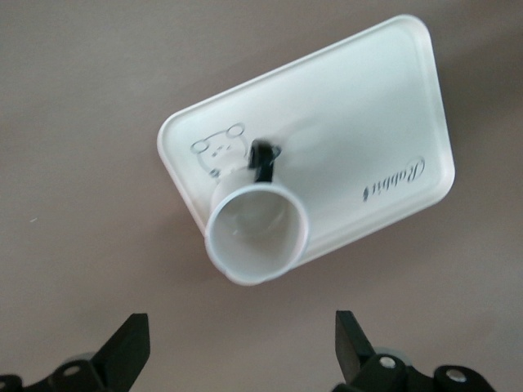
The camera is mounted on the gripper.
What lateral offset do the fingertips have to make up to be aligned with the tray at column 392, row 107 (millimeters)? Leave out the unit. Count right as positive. 155
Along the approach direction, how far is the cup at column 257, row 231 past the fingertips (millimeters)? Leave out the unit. 213
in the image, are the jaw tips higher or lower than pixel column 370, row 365 Higher.
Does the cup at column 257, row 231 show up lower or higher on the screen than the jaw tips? Higher.
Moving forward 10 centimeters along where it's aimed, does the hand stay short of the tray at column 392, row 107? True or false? True.
